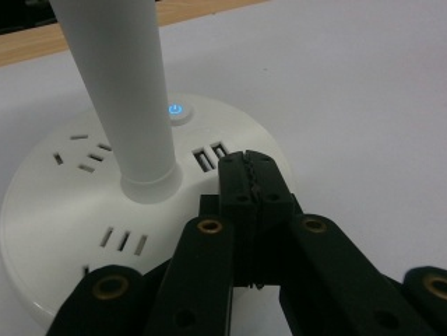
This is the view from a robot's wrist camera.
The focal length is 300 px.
measured depth of the power button at (176, 110): 14.5 centimeters
distance from camera to the surface at (247, 197): 8.0 centimeters
Euclidean distance the surface at (208, 105) to the power button at (176, 110): 1.7 centimeters
the surface at (208, 105) depth estimate: 15.1 centimeters
the surface at (183, 81) compared to the surface at (347, 13), nearer: the surface at (183, 81)
spatial distance the surface at (422, 79) to the surface at (183, 81): 17.1 centimeters
camera distance the surface at (422, 79) minus the surface at (437, 129): 3.2 centimeters
the surface at (301, 20) distance to camera: 27.0 centimeters
